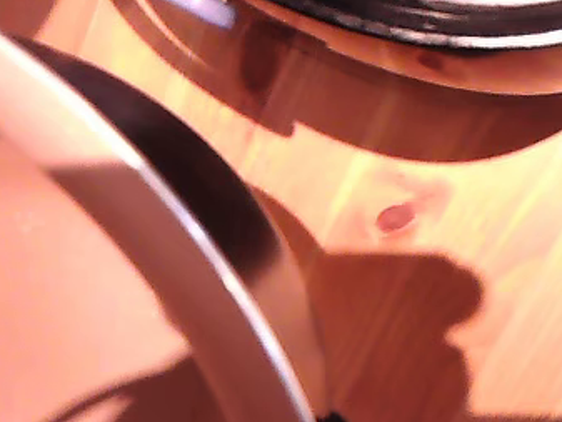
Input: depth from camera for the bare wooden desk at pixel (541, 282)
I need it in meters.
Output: 0.330 metres
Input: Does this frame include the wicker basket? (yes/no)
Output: No
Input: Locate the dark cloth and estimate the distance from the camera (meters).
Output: I don't see the dark cloth anywhere in the frame.
